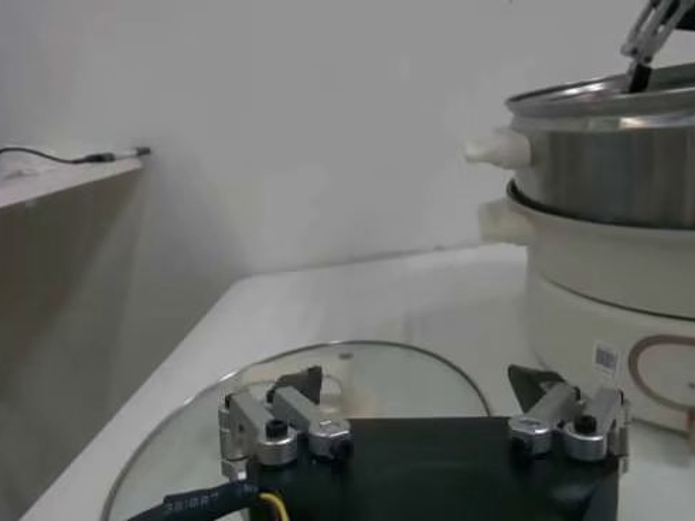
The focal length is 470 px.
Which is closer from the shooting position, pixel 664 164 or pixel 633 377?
pixel 664 164

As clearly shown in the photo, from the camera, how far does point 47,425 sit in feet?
3.052

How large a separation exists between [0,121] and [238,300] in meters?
0.451

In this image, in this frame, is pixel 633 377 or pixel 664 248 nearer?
pixel 664 248

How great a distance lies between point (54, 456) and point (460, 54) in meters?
1.039

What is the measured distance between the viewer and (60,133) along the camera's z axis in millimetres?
733

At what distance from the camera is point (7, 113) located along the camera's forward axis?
734mm

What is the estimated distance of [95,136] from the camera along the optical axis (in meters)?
0.727

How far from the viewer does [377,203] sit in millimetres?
700

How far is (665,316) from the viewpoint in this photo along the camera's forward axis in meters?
0.265

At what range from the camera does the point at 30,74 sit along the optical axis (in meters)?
0.709

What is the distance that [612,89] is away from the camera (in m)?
0.415

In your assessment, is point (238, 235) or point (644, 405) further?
point (238, 235)

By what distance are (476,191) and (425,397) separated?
1.251 feet

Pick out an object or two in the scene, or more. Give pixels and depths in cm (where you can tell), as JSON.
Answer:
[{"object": "lid", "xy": [361, 371]}, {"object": "steamer", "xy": [673, 163], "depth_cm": 22.9}]

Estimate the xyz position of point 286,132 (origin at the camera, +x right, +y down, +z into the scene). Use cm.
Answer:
(-8.6, -18.4, 68.3)

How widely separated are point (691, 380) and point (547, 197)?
14.6cm

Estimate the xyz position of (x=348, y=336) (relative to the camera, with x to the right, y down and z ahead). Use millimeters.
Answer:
(3, 82, 510)
